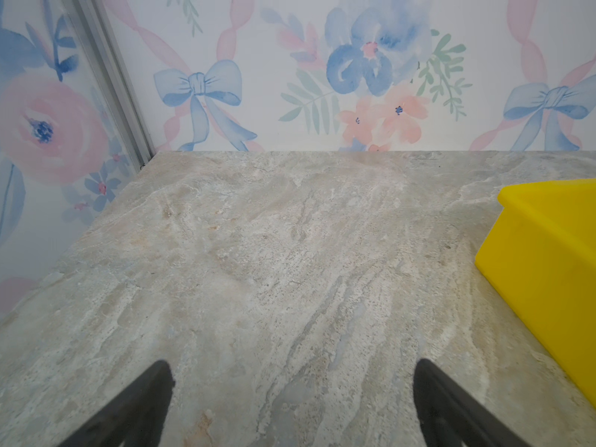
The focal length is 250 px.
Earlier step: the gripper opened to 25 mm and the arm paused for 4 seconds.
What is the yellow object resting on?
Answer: It is resting on the beige and grey stone-patterned surface.
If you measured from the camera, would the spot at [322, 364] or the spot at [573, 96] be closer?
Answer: Out of the spot at [322, 364] and the spot at [573, 96], closest to the camera is the spot at [322, 364].
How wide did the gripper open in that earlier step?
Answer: 25 mm
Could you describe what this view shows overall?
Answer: A stone-patterned surface in beige and grey stretches out in front of a two-fingered gripper, with part of a yellow object at the right edge. Behind it and to the left are pale panels decorated with pastel flowers and ribbon bows.
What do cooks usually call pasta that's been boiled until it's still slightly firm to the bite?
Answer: Al dente
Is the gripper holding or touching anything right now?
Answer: No, there is nothing between its fingers.
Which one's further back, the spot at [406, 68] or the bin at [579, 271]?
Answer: Between the bin at [579, 271] and the spot at [406, 68], the one that lies farther from the camera is the spot at [406, 68].
